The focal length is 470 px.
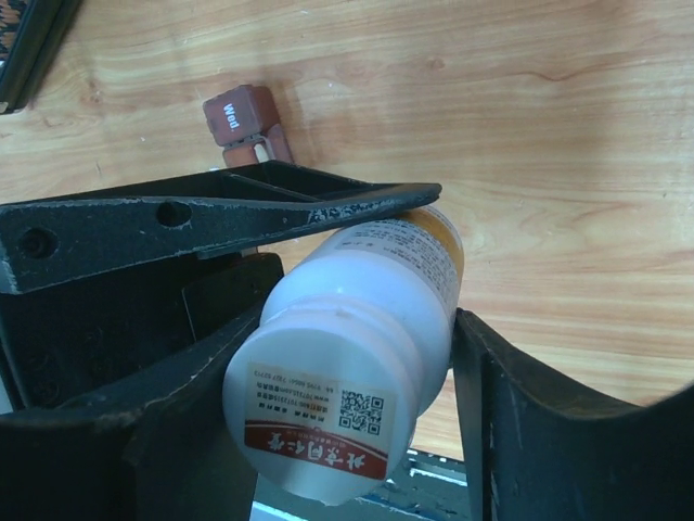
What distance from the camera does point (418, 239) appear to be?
133mm

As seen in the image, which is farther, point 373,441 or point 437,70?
point 437,70

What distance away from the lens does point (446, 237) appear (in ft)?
0.506

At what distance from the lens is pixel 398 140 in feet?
0.851

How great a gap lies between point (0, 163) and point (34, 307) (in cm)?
43.9

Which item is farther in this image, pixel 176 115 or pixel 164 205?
pixel 176 115

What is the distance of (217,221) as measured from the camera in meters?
0.137

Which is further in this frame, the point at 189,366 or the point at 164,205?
the point at 164,205

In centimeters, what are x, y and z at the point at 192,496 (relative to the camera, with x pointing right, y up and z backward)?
(-2.5, -3.8, -7.7)

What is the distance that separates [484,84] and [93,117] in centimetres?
31.0

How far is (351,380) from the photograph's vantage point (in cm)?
8.8

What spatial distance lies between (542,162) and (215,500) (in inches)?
8.13

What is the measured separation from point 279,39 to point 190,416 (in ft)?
0.821

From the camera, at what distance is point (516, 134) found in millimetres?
226

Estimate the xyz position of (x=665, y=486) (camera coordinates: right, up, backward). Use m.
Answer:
(0.021, -0.015, -0.029)

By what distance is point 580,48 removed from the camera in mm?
199

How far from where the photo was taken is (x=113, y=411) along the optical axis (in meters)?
0.068

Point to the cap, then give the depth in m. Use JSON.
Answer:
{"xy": [324, 419], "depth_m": 0.090}
